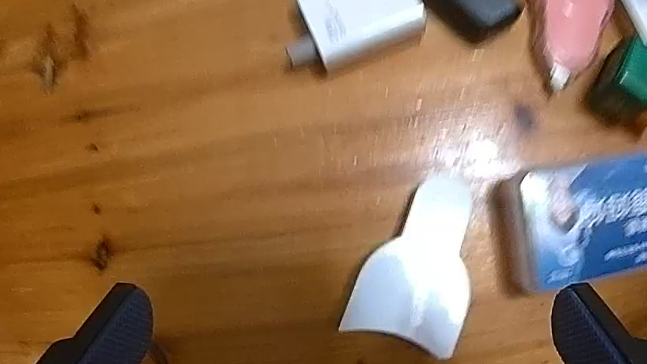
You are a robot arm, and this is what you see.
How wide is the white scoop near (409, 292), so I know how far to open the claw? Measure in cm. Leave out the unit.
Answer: 4.3
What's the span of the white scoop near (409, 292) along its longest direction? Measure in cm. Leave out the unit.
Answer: 7.7
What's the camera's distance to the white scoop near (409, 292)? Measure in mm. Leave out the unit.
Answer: 206
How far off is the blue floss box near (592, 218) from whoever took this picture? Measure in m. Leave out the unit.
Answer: 0.195
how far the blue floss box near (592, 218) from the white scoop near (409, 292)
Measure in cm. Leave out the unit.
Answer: 8.9
